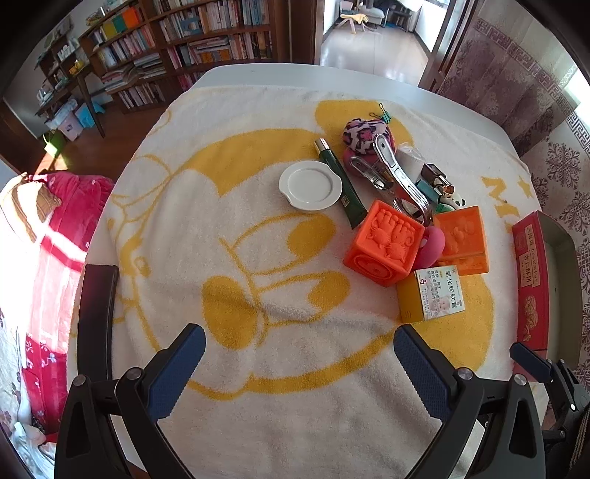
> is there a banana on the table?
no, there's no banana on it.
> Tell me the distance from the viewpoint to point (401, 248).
Measured from the camera, point (401, 248) is 7 inches away.
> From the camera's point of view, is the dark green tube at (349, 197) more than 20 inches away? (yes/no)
No
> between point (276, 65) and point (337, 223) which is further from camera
Between point (276, 65) and point (337, 223), the one lying at greater depth is point (276, 65).
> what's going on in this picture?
a pile of small items, including orange blocks, a dark green tube and a round white lid, sits on a table with a white and yellow cloth, with bookshelves in the background.
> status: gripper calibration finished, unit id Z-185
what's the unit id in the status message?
it's Z-185
